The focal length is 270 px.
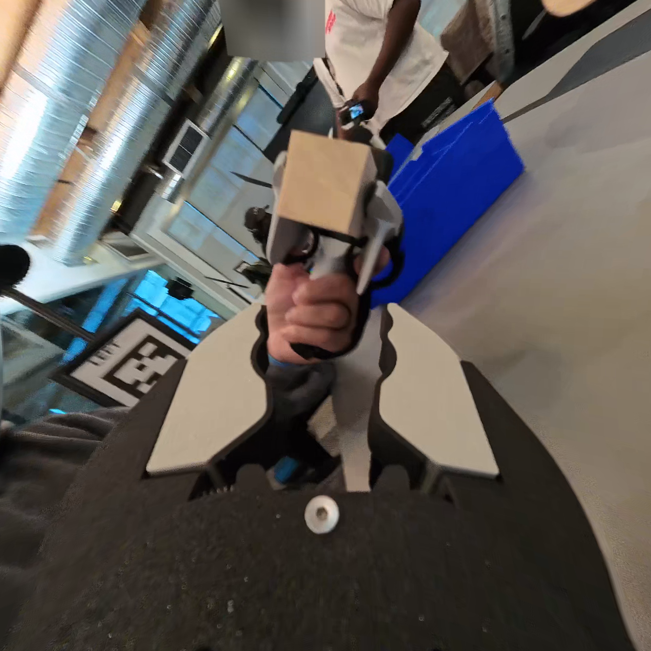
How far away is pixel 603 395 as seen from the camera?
15.6 centimetres

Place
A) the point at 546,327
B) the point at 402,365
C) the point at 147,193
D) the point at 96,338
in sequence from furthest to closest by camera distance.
the point at 147,193, the point at 96,338, the point at 546,327, the point at 402,365

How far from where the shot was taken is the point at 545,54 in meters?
1.202

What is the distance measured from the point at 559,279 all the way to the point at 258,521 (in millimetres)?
281

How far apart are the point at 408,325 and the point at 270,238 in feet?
0.373

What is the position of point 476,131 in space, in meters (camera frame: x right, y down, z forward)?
(0.194, -0.248, 0.349)

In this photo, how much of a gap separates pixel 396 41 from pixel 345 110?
27.7 cm

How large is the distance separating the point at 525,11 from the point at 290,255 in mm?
1856

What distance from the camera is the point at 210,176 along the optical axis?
470.5 cm

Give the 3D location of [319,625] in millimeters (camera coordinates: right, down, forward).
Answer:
(-1, 42, 38)

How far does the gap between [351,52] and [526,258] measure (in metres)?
1.217

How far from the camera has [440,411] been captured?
0.241 ft

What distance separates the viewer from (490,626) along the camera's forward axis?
0.038 meters

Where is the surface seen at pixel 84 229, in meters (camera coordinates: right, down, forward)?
(-2.728, -1.086, 3.098)

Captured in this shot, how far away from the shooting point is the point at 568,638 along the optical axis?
37 mm

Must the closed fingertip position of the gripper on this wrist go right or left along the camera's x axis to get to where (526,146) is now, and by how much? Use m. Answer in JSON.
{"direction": "right", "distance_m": 0.308}

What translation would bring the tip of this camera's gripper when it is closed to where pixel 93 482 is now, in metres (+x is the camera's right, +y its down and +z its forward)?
(-0.048, 0.042, -0.087)

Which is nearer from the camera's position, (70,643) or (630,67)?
(70,643)

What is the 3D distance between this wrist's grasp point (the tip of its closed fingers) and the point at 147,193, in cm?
548.7

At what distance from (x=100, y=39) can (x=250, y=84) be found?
2807mm

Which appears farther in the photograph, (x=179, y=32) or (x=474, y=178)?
(x=179, y=32)

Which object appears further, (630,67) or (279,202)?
(630,67)

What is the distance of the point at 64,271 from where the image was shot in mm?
3097

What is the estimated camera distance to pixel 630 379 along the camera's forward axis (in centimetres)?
15.1

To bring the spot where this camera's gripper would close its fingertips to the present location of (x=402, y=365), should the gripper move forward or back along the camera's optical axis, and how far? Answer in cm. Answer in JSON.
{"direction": "back", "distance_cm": 5.5}

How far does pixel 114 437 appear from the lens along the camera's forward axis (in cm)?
6.6

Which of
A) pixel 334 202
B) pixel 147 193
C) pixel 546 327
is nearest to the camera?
pixel 334 202
